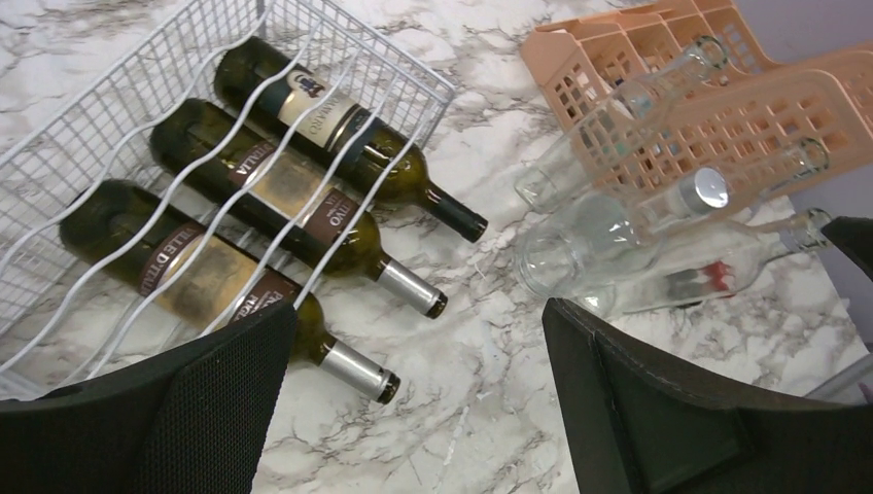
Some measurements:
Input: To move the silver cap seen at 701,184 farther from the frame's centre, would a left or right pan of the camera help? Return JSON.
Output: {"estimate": "left"}
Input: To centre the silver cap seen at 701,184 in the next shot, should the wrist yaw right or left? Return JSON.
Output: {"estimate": "right"}
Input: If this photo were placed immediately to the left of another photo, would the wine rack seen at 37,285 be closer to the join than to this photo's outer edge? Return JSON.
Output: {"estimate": "no"}
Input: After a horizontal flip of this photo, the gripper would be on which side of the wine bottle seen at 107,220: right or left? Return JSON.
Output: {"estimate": "left"}
